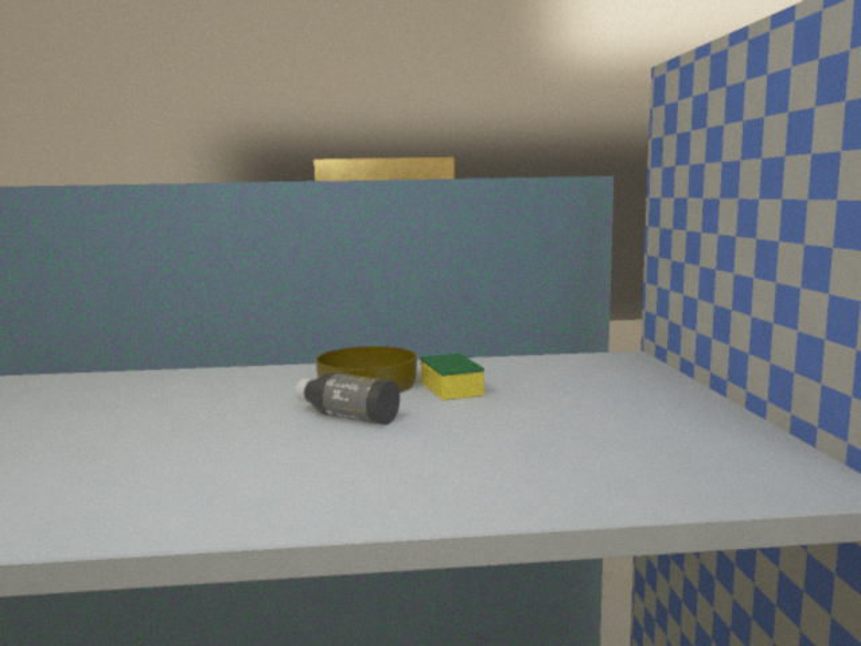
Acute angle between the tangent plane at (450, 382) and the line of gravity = 1°
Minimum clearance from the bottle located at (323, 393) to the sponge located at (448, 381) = 0.088 m
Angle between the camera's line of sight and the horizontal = 10°
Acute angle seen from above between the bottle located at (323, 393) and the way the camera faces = 60°
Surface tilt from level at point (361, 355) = 86°
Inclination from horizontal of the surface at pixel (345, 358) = 86°
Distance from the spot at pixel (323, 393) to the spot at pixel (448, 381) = 0.176 m
